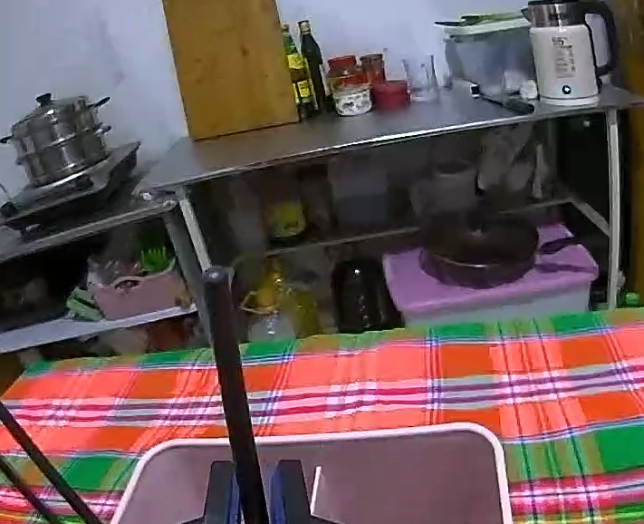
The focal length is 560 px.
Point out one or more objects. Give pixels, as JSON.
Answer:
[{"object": "black chopstick", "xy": [231, 384]}]

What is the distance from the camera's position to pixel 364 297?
168.1 cm

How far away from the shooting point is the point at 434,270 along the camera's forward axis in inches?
54.44

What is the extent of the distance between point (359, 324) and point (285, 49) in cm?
84.4

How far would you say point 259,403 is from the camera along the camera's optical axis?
469 mm

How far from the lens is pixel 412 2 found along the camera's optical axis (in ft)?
4.754

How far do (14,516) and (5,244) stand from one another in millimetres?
1060

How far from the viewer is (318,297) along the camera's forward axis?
1.731m

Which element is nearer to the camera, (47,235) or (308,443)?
(308,443)

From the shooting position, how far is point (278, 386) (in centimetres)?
48.9

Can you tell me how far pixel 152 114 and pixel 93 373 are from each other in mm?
1177

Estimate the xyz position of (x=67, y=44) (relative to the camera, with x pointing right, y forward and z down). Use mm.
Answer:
(-732, 1461, -678)

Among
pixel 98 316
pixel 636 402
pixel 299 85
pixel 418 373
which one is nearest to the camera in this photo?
pixel 636 402

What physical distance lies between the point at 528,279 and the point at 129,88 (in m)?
1.222

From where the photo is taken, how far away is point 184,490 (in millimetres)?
227

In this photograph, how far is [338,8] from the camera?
1.459 meters

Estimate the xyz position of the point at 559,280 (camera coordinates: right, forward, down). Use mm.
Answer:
(579, 1272, 30)

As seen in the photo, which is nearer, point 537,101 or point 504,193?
point 537,101
